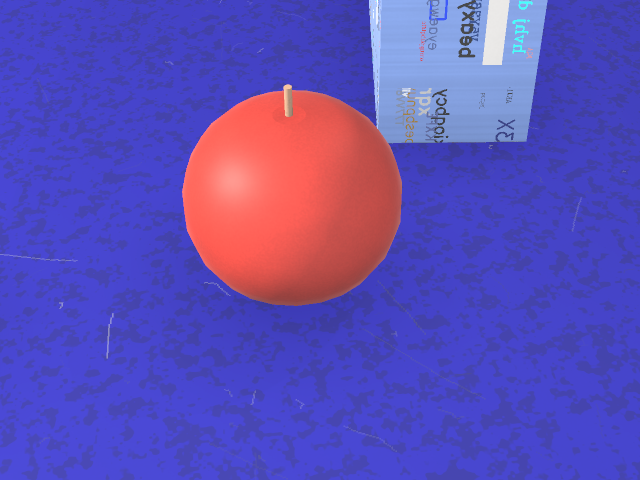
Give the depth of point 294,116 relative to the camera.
around 30.7 cm

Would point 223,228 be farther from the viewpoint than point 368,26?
no

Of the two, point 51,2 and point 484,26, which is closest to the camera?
point 484,26

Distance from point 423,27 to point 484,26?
around 2.3 cm

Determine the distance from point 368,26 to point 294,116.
around 18.6 cm

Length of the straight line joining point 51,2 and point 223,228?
around 25.5 cm

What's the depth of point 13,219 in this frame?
around 37.7 cm

